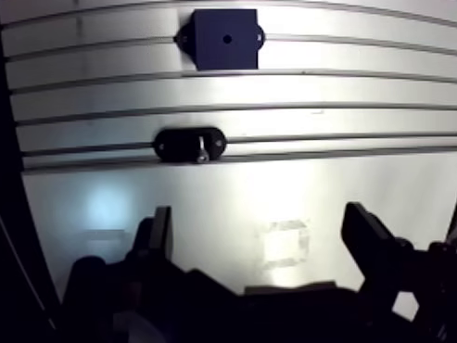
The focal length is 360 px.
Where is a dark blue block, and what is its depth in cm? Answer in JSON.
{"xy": [237, 51], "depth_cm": 40.1}
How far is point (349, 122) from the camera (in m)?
0.515
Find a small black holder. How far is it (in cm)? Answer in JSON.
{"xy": [176, 141], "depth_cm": 50.6}
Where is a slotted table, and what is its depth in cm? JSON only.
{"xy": [343, 95], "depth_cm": 49.8}
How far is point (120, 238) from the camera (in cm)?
56.6
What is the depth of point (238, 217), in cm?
56.1
